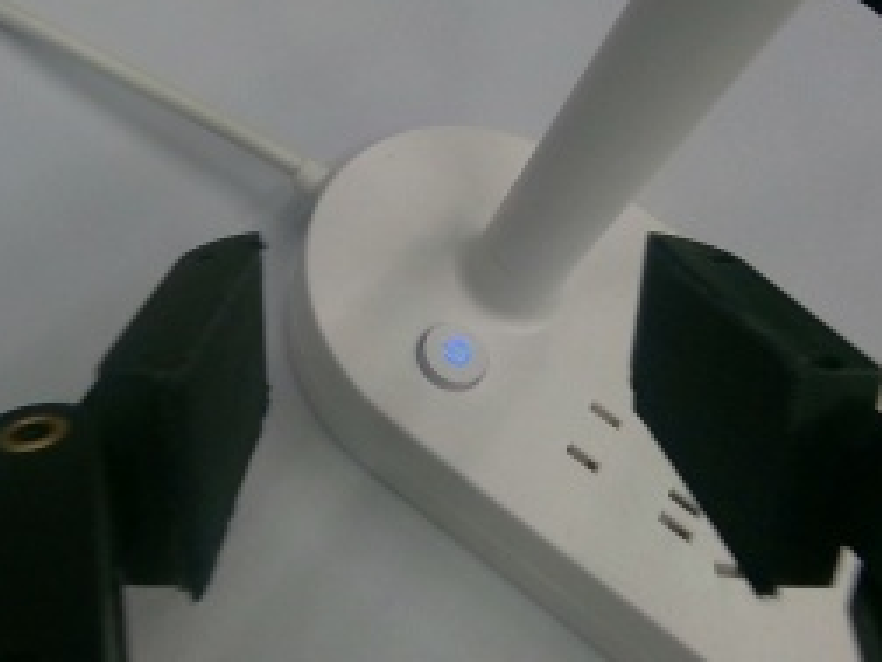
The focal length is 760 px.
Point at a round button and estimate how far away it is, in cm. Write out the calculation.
Location: (449, 352)
Endpoints: (427, 332), (474, 379)
Size in the image = √((474 − 427)² + (379 − 332)²) = 66 px
Actual size ≈ 1.5 cm
Distance from the camera = focal length × actual size / size in the image = 760 × 1.5 / 66 = 17.3 cm
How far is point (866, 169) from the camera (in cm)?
29.8
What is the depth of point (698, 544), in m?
0.164
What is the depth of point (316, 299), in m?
0.175
